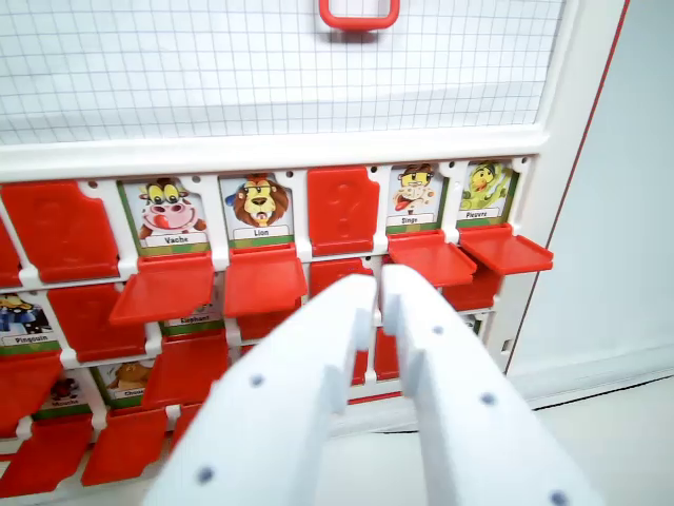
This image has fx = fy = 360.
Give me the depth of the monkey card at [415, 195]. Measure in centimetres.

About 15.1 centimetres.

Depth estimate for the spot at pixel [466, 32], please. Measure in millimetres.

About 121 millimetres.

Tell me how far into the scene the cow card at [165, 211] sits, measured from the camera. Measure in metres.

About 0.132 metres.

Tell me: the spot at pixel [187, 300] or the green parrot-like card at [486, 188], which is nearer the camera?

Pretty sure it's the spot at pixel [187, 300].

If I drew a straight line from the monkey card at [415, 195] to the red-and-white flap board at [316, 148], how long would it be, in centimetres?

Just about 4.8 centimetres.

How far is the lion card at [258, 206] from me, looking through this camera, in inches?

The lion card at [258, 206] sits about 5.5 inches away.

